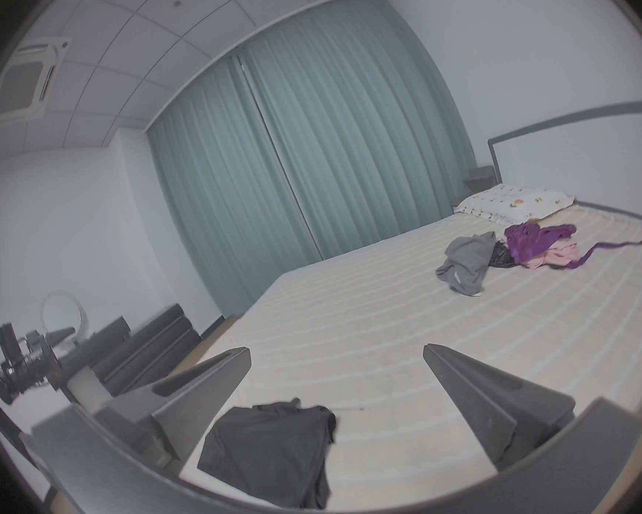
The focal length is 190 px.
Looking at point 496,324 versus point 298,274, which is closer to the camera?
point 496,324

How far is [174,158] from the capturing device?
184.8 cm

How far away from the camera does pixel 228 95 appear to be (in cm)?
150.0

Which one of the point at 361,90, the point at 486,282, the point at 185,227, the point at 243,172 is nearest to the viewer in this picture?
the point at 486,282

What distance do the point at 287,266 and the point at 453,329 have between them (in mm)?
1722

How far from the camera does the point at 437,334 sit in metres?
0.401

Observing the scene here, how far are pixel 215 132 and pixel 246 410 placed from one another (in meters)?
2.313

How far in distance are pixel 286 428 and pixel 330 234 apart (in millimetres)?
1575

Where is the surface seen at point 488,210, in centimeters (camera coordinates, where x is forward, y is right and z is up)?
(84.0, 95.4, 26.8)

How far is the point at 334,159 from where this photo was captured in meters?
1.549

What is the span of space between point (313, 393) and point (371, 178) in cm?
158.9

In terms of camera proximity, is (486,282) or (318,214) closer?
(486,282)

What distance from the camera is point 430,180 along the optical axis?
1456mm

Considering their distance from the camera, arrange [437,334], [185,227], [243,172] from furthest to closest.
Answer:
1. [185,227]
2. [243,172]
3. [437,334]

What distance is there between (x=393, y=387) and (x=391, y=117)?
6.005 feet

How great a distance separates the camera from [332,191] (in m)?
1.641

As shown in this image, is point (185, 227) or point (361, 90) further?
point (185, 227)

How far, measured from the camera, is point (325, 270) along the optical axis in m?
1.276

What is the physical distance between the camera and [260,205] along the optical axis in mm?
1810

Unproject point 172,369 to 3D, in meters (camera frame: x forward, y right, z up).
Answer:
(1.536, -1.588, -1.173)

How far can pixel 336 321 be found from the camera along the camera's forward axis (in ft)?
2.156

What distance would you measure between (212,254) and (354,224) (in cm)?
168.3

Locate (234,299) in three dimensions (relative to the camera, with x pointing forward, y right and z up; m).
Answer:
(2.273, -1.089, -0.530)
